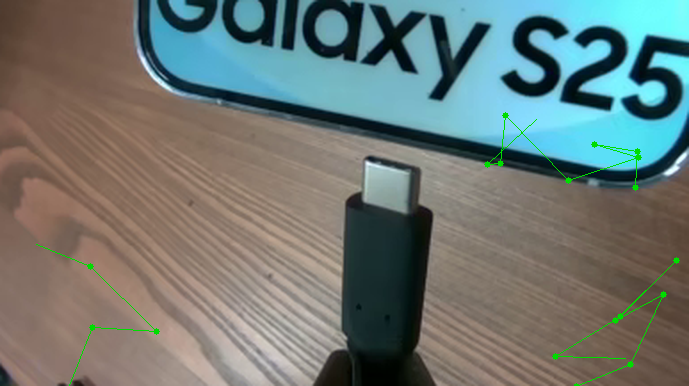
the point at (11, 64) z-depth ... 67 centimetres.
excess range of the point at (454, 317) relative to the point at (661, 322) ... 6 centimetres.
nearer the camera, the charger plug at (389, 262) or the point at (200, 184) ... The charger plug at (389, 262).
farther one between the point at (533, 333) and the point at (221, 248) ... The point at (221, 248).
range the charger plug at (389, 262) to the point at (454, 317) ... 26 centimetres.
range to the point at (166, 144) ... 50 centimetres.
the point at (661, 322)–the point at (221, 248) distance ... 30 centimetres.
